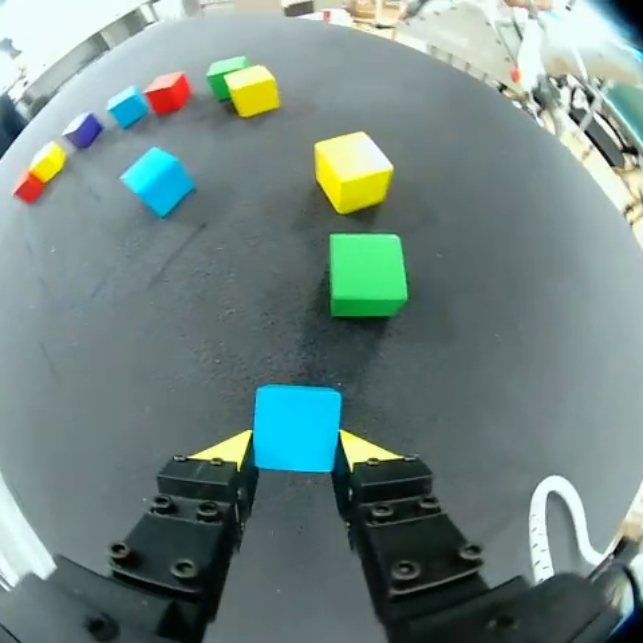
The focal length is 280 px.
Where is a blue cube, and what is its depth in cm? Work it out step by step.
Pixel: (298, 418)
Opposite edges: (253, 425), (339, 431)
Apparent span = √((339 − 253)² + (431 − 425)²) = 86 px
Actual span ≈ 3.1 cm
Distance from the camera = focal length × actual span / apparent span = 280 × 3.1 / 86 = 10.1 cm
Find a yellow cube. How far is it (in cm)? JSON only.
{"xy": [354, 170], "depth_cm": 12.2}
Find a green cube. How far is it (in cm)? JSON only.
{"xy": [366, 261], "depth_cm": 11.3}
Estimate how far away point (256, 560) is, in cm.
11.8
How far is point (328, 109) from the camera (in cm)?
16.8
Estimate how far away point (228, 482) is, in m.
0.07
